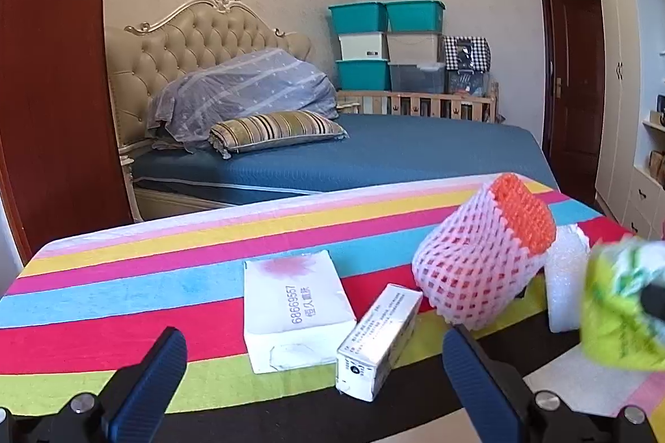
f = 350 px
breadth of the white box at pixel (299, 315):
2.6 inches
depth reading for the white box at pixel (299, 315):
8.2 inches
